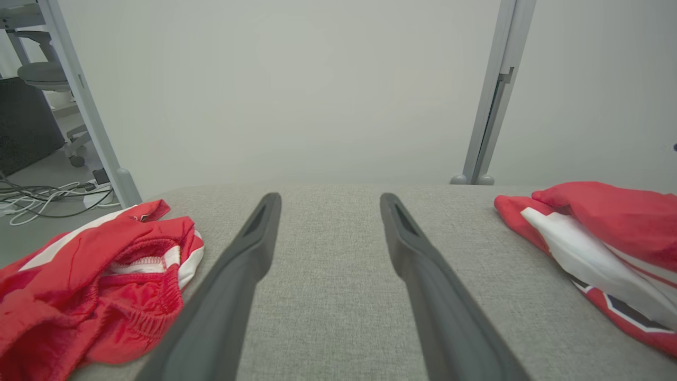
Estimate the camera's range to the point at <182, 145>.
69.5 cm
Could you estimate how far the point at <524, 304> is from the camera?
19.8 cm
Of the point at <228, 109> and the point at <112, 182>, which is a longer way from the camera?
The point at <112, 182>
Looking at this photo, would you say the point at <312, 335> is nearer to the camera than the point at <474, 235>?
Yes
Estimate how far from the lens the point at <551, 111> is.
58.2 cm
Determine the distance from the point at <551, 111> to the point at <112, 182>.
122.8 cm
